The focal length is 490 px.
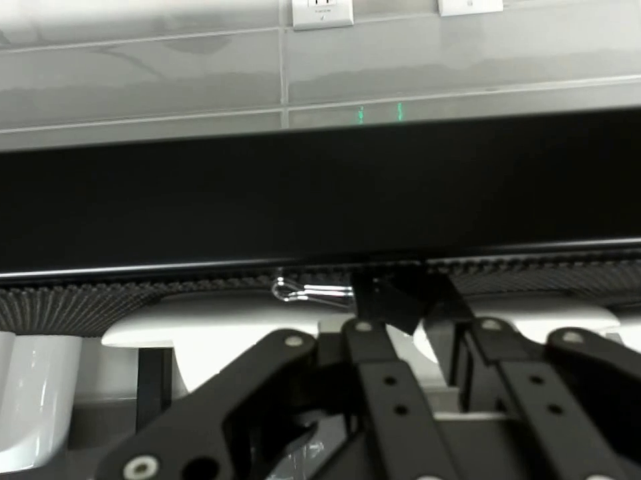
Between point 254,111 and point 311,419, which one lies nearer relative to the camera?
point 311,419

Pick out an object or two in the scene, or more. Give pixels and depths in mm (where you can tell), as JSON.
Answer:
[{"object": "clip", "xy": [318, 291]}, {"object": "black shelf", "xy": [311, 199], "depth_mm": 159}]

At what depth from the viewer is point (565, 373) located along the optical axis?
117mm

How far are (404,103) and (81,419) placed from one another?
0.493 m

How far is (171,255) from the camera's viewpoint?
0.515ft

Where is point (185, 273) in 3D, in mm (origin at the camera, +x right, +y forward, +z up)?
(-44, 159, -11)

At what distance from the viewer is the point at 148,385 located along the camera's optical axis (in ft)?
1.591

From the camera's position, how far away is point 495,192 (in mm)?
157

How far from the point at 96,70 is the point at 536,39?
53.8 centimetres

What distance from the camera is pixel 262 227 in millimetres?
158

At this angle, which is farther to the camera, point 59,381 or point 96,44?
point 96,44

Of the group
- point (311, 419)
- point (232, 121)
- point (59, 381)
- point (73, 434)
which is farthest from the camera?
point (232, 121)

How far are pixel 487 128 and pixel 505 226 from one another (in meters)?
0.033

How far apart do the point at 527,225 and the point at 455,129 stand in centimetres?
3.9

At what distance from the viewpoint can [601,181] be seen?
0.157 metres

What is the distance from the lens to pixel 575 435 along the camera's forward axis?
8.0cm

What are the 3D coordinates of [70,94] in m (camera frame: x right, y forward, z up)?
(-0.309, 0.601, 0.180)

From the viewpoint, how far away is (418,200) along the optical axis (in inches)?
6.21
